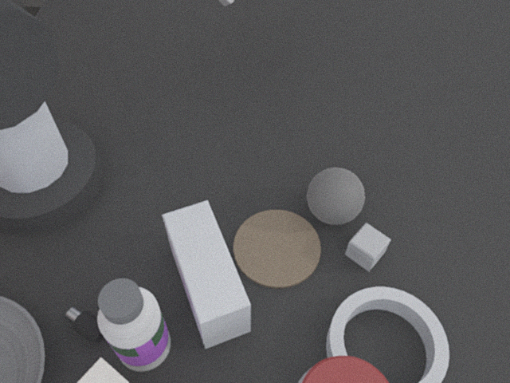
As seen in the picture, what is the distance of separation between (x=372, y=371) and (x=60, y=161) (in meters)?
0.350

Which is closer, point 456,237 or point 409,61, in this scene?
point 456,237

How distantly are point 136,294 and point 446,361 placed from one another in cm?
25.6

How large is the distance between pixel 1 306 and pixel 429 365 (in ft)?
1.218

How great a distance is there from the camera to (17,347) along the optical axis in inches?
16.86

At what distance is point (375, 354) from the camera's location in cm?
43.6

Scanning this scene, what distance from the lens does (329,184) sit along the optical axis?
473 mm

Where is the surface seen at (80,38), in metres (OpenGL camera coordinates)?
(-0.235, 0.206, -0.675)

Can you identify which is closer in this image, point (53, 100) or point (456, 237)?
point (456, 237)

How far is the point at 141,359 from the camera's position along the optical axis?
15.76 inches

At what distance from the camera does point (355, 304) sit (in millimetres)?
437

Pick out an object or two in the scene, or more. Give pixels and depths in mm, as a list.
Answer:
- cube (367, 246): 465 mm

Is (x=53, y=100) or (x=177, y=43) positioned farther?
(x=177, y=43)

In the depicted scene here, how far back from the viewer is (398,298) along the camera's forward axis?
0.441 m

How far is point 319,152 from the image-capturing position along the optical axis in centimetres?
56.6

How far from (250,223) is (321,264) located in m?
0.082

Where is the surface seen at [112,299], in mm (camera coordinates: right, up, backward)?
(-101, -76, -354)

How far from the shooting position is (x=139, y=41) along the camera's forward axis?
2.206ft
